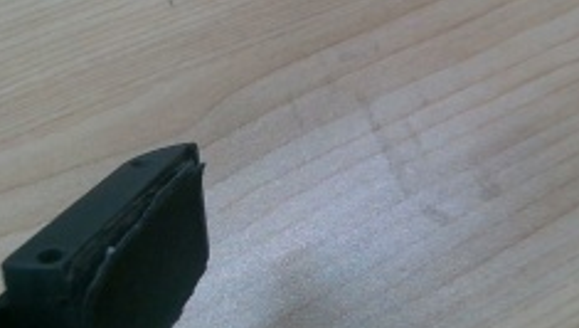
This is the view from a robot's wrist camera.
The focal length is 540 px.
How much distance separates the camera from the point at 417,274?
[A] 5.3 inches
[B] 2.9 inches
[A]
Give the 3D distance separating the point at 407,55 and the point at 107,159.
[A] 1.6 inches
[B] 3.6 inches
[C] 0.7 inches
[B]
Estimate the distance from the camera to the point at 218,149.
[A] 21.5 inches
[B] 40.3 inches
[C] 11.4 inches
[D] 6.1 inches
[D]
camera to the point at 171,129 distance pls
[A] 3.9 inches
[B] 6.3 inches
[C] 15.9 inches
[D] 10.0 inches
[B]
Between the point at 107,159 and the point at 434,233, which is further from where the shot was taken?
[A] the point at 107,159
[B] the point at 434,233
[A]
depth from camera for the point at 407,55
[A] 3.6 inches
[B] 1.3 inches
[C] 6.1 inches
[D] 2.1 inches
[C]
